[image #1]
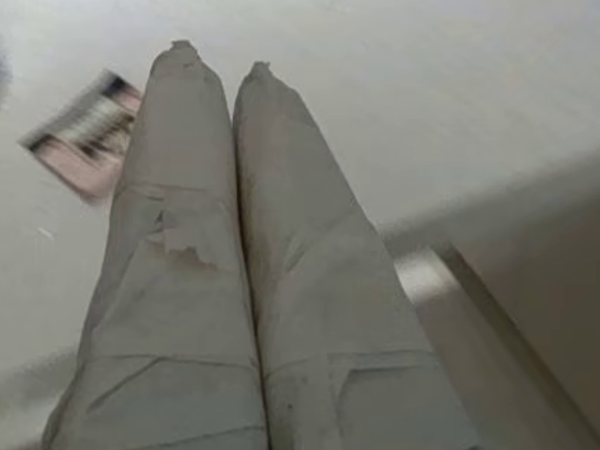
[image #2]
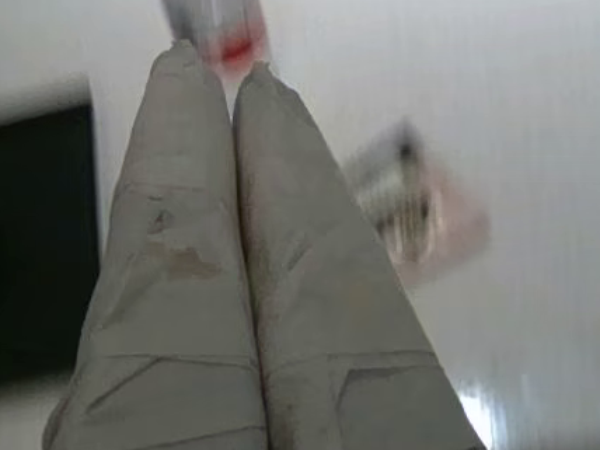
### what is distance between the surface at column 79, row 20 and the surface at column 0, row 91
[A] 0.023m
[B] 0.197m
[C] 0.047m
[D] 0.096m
[D] 0.096m

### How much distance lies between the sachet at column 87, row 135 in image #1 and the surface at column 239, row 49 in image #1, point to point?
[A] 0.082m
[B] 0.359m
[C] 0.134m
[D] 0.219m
[C] 0.134m

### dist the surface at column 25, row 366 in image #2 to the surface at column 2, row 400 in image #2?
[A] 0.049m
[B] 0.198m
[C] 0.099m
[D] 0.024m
[D] 0.024m

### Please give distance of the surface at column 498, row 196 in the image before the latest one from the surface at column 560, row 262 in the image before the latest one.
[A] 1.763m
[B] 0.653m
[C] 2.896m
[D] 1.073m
[B] 0.653m

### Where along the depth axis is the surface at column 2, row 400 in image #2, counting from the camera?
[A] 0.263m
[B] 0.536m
[B] 0.536m

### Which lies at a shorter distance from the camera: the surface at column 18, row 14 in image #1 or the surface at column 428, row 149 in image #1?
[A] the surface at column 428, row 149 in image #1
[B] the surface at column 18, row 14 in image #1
[A] the surface at column 428, row 149 in image #1

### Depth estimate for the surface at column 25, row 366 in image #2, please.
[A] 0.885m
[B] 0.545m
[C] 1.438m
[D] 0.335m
[B] 0.545m

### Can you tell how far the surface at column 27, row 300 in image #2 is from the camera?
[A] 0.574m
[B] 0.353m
[A] 0.574m

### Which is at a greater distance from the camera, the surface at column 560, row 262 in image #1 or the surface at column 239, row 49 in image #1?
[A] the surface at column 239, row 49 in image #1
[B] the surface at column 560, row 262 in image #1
[B] the surface at column 560, row 262 in image #1

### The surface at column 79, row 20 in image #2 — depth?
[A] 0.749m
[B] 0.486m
[A] 0.749m

